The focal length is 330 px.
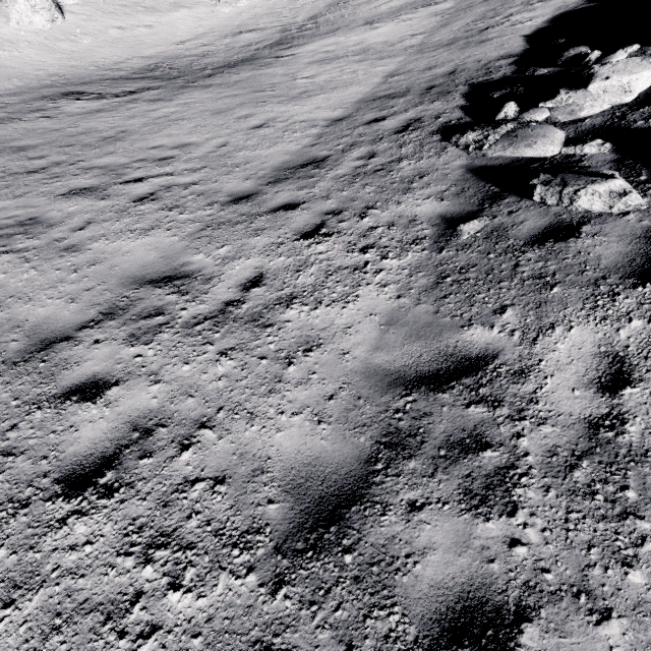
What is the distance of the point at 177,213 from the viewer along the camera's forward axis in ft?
20.6

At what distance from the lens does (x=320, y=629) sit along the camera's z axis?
2.16 meters

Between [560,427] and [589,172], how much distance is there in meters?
3.94

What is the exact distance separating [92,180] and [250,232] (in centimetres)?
513

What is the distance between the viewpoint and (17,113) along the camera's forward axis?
40.2 ft

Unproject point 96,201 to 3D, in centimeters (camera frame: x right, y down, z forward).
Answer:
(-484, -261, 687)

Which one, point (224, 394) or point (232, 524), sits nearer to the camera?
point (232, 524)

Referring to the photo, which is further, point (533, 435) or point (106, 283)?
point (106, 283)

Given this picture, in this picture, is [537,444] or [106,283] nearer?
[537,444]

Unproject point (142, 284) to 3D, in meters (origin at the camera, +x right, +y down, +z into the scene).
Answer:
(-2.74, -0.62, 4.88)

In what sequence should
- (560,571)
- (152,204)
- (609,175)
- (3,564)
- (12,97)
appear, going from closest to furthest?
1. (560,571)
2. (3,564)
3. (609,175)
4. (152,204)
5. (12,97)

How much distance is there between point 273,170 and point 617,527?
767cm

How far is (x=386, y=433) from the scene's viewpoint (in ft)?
9.91

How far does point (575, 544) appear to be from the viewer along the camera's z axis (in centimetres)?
225

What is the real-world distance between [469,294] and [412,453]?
6.62 feet

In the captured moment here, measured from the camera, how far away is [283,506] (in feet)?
8.92

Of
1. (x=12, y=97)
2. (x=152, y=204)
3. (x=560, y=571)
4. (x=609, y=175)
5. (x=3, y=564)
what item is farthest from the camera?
(x=12, y=97)

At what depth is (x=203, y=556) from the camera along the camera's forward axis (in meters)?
2.52

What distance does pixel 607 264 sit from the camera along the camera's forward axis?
3.55 meters

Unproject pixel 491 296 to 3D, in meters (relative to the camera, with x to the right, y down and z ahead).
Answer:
(1.91, -0.33, 3.73)

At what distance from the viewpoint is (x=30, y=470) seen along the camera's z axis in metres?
3.07

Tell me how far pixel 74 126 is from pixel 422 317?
44.2 feet

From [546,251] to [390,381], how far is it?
255 cm
